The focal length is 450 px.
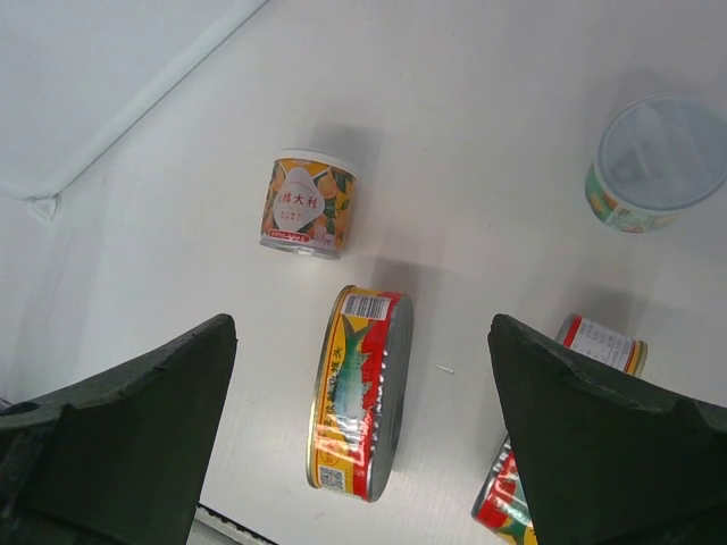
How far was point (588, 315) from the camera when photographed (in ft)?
1.007

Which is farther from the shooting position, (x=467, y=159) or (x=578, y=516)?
(x=467, y=159)

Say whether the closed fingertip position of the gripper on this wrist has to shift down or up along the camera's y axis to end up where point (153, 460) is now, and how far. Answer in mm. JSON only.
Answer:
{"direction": "down", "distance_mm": 23}

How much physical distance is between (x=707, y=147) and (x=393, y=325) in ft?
0.660

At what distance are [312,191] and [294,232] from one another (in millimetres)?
33

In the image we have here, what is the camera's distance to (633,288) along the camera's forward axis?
0.300m

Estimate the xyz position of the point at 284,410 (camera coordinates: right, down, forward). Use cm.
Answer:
(-7.0, 11.6, 37.3)

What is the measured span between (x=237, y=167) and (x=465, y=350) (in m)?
0.267

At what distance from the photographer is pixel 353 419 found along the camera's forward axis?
0.926 ft

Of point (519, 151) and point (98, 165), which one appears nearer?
point (519, 151)

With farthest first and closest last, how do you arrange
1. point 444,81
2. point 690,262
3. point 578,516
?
point 444,81 > point 690,262 > point 578,516

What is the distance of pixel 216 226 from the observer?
42.0cm

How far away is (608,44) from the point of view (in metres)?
0.325

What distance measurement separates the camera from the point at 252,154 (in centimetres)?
41.6

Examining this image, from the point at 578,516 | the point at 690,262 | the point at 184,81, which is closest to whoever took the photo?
the point at 578,516

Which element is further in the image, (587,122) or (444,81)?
(444,81)

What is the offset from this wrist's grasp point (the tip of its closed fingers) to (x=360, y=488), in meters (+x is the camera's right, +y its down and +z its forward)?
(-0.002, 0.122, 0.134)

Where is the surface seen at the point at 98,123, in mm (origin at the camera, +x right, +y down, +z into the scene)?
(-271, -150, 442)

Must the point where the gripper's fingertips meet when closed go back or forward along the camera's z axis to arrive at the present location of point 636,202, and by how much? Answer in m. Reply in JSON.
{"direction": "forward", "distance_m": 0.098}

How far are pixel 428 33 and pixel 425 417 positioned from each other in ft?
1.033

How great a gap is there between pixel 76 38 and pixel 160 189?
0.142 meters

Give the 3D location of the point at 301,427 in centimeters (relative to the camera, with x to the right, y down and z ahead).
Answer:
(-5.4, 12.8, 36.6)

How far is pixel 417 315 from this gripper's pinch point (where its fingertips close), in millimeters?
202

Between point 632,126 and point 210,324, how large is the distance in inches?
9.83

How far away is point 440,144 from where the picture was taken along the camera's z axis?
1.174ft

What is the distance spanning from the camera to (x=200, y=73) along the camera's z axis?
44.9 cm

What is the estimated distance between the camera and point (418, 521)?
1.070ft
